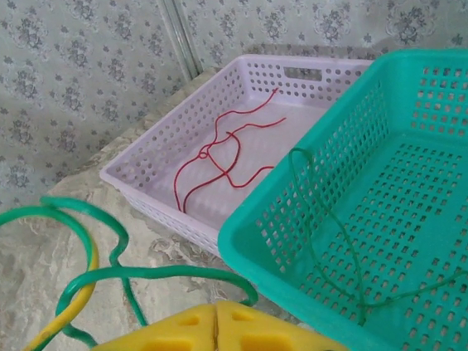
Suppose a sheet of paper hides the photo's right half. Would most of the lilac basket at <161, 145> be hidden?
Answer:
No
Panning which way, right or left, would be a mistake if you want the lilac basket at <161, 145> centred in the shot?
Answer:
Right
